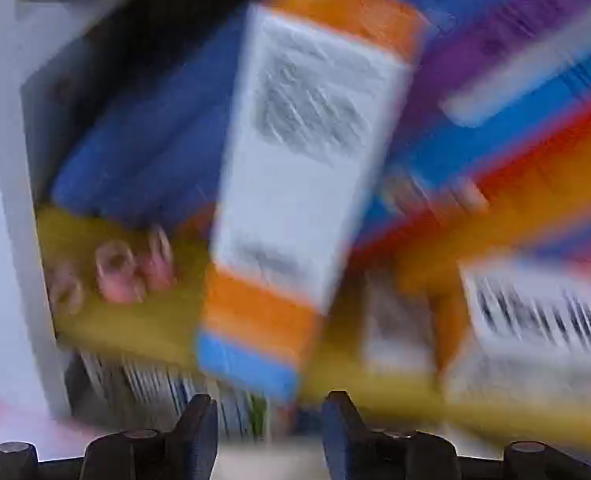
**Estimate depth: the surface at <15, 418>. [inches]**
It's about 8.9 in away.

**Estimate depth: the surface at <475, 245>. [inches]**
It's about 9.5 in away.

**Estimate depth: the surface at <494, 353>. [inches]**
It's about 8.7 in away.

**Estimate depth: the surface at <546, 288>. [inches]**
It's about 9.2 in away.

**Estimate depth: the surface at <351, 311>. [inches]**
It's about 9.7 in away.

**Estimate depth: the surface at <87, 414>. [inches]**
It's about 9.2 in away.

